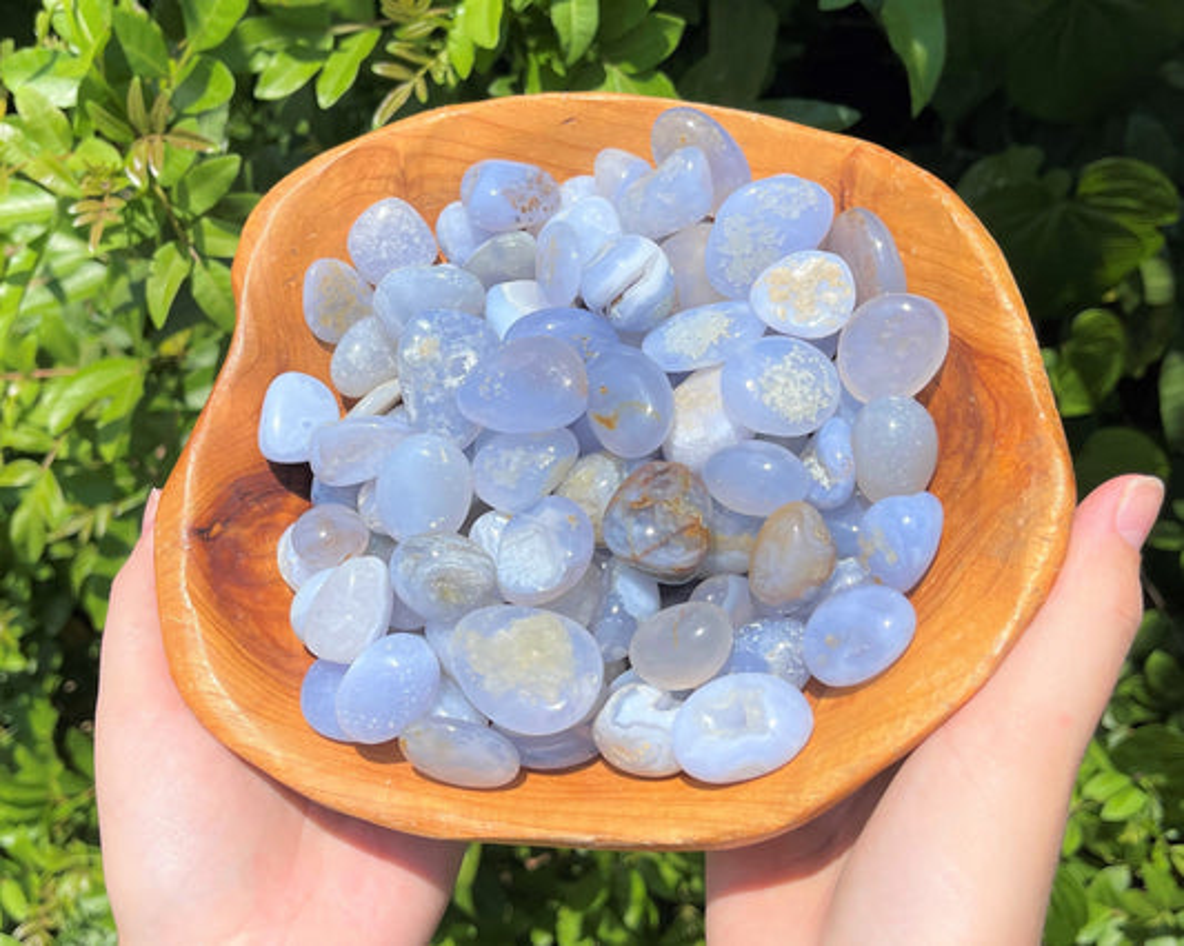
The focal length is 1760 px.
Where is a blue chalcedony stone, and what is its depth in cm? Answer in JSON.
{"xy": [740, 727], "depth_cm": 36.6}
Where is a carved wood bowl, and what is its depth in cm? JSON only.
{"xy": [609, 802], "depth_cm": 37.0}
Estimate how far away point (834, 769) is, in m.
0.357
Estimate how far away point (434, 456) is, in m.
0.394
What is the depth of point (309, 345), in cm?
44.1
